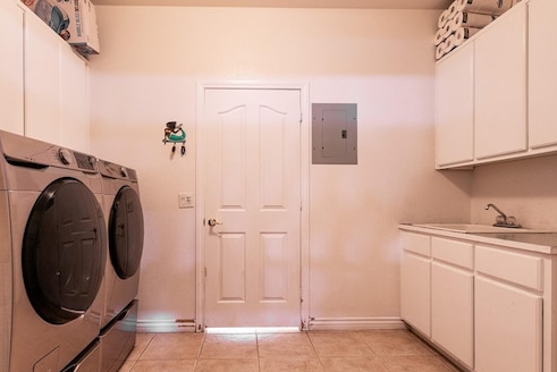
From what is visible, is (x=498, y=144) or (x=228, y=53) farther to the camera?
(x=228, y=53)

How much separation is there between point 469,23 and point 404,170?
114cm

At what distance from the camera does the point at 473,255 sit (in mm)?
1751

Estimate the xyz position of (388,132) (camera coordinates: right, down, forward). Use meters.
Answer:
(0.92, -0.45, 2.62)

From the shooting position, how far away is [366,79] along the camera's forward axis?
2615mm

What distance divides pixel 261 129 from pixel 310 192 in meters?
0.67

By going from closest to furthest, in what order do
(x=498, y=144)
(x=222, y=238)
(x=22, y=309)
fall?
(x=22, y=309) → (x=498, y=144) → (x=222, y=238)

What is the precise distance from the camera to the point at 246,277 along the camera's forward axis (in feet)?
7.89

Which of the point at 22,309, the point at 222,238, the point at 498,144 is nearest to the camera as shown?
the point at 22,309

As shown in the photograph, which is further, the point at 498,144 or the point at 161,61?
the point at 161,61

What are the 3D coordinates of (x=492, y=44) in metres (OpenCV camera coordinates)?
(1.37, -0.91, 2.08)

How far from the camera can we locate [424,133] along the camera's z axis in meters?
2.66

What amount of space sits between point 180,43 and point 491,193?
110 inches

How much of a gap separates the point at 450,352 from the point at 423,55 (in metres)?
2.31

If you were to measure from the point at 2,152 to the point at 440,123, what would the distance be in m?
2.85

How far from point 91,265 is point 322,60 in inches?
90.2

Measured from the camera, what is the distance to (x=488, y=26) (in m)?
2.12

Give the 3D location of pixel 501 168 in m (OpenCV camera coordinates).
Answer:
(1.67, -0.13, 2.39)

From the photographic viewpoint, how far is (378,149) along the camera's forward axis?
260cm

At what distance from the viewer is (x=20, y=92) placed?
5.14ft

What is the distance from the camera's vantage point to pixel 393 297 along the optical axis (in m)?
2.53

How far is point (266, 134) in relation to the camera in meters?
2.49
